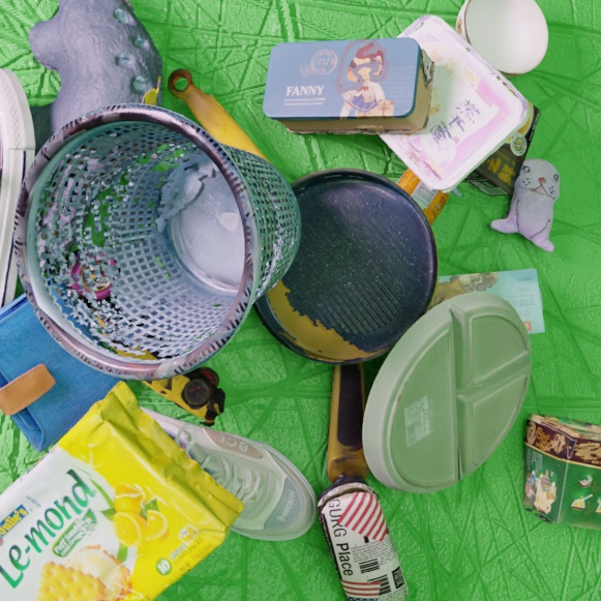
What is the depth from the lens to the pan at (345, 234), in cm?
96.2
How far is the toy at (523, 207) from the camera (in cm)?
112.4
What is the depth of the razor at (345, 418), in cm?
98.0
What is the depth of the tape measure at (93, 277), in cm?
91.1
